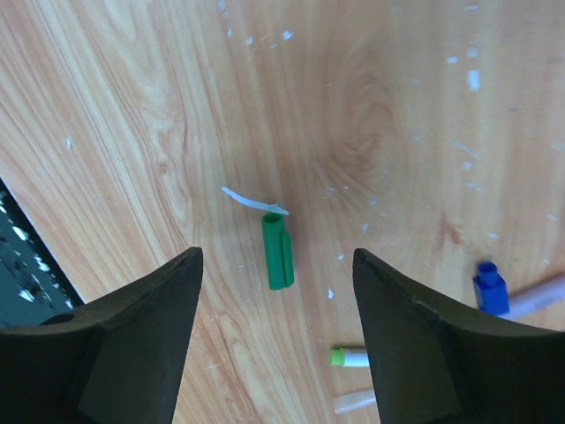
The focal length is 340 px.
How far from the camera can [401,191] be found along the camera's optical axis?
0.163 meters

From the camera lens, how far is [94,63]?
0.435ft

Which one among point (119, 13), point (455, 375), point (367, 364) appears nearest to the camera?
point (455, 375)

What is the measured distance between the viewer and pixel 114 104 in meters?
0.141

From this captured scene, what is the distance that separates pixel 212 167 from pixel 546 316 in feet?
0.714

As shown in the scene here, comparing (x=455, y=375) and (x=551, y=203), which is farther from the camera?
(x=551, y=203)

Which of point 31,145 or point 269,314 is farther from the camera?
point 269,314

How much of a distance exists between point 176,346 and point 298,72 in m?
0.110

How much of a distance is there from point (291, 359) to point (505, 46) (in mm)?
200

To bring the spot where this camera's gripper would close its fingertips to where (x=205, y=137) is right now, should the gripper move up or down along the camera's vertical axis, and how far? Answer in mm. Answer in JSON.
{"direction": "up", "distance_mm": 51}

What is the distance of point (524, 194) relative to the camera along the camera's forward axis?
166mm

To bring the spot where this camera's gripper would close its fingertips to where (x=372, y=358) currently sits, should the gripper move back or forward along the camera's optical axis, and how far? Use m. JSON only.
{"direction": "back", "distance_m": 0.030}

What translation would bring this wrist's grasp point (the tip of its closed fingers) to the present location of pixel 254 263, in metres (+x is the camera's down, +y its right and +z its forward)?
(0.009, -0.007, 0.033)

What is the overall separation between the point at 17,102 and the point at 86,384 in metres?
0.131

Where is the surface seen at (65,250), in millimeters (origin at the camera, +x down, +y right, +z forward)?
(21, -110, 175)

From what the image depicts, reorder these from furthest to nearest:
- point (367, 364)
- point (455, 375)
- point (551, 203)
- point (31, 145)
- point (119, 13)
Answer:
point (367, 364) → point (551, 203) → point (31, 145) → point (119, 13) → point (455, 375)

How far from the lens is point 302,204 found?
0.542 feet

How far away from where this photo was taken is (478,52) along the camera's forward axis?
13.4 centimetres

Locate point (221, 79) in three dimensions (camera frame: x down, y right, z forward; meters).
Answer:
(-0.052, -0.024, 0.137)

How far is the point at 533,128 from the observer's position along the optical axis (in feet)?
0.492

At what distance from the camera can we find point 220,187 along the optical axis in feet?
0.525

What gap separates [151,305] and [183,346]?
0.038m

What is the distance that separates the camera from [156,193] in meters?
0.160

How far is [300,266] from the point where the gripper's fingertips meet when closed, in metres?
0.040

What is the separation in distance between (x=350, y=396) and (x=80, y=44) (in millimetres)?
257

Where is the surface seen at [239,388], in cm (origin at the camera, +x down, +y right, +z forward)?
(12.2, -2.8, 23.3)
